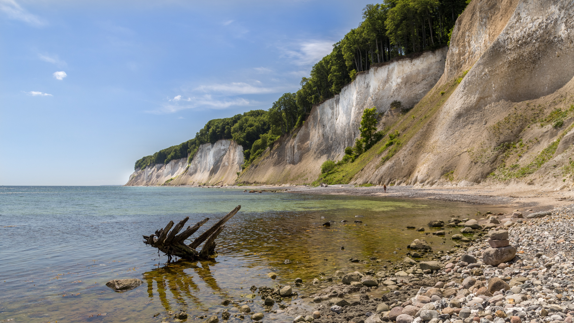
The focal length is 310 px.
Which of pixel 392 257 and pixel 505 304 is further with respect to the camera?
pixel 392 257

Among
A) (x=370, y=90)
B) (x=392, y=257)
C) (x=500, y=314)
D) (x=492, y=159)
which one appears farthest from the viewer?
(x=370, y=90)

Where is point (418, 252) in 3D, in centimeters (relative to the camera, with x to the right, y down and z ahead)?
(414, 288, 962)

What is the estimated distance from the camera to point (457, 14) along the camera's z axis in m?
53.0

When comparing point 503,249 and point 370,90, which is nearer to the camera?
point 503,249

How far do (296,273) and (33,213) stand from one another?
33.2m

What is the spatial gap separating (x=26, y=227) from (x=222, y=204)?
18373 mm

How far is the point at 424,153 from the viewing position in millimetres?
38656

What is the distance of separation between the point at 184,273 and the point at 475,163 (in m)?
31.4

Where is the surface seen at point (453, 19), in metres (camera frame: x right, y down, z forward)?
(28.71, -24.48, 52.72)

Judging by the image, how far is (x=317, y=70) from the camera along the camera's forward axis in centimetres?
7869

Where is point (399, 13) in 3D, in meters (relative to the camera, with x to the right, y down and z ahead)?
(19.40, -25.60, 52.81)

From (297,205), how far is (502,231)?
23.8 meters

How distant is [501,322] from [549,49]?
3866cm

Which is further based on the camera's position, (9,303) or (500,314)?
(9,303)

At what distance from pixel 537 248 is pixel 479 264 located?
1.60m

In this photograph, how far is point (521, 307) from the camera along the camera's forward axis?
438cm

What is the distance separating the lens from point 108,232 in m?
17.2

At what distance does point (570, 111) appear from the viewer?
26203 millimetres

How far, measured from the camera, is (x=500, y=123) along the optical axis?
31641 mm

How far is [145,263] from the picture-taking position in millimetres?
10297

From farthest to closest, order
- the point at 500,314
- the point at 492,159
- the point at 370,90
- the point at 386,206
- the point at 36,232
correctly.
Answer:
the point at 370,90
the point at 492,159
the point at 386,206
the point at 36,232
the point at 500,314

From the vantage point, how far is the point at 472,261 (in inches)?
299
